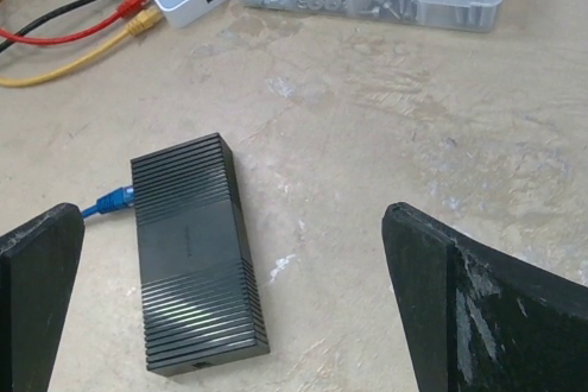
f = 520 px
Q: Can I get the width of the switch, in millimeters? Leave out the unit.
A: 69
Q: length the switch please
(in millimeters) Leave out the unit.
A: 141
